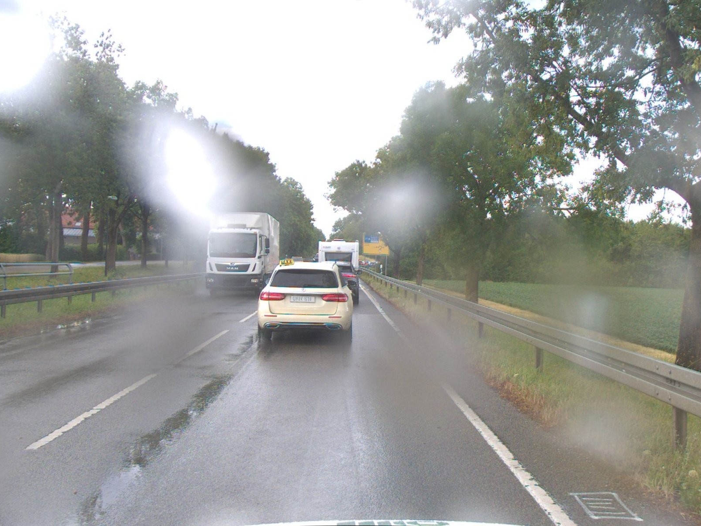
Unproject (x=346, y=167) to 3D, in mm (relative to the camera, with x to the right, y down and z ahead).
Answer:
(-345, -8672, 67346)

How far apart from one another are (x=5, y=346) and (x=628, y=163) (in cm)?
1105

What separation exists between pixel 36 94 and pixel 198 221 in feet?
75.3

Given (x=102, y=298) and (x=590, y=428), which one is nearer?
(x=590, y=428)

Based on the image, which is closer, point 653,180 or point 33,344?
point 653,180

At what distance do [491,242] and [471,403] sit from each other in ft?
66.3

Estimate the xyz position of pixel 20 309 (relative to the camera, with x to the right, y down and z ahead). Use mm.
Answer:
(-7941, 1074, 17099)

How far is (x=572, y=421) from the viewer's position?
664cm

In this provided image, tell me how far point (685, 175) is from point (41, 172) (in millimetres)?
31131

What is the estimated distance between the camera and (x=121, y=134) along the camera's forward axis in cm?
3973

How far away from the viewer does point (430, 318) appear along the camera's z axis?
1758 centimetres

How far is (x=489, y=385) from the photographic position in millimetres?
8903

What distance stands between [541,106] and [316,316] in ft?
18.2

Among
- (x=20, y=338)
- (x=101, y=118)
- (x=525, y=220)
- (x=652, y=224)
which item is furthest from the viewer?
(x=101, y=118)

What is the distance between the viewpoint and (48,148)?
3541cm

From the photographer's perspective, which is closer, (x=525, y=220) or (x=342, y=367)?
(x=342, y=367)

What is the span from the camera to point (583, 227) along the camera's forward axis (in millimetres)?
27533

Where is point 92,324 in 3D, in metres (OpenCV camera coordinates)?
(-5.89, 1.34, 16.19)

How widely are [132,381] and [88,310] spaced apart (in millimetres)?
11638

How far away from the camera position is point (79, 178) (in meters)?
37.6

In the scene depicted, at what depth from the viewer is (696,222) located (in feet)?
38.9

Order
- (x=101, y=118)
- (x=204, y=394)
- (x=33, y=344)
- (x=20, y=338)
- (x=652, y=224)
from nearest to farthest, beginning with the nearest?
1. (x=204, y=394)
2. (x=33, y=344)
3. (x=20, y=338)
4. (x=652, y=224)
5. (x=101, y=118)

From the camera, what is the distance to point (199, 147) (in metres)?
53.0
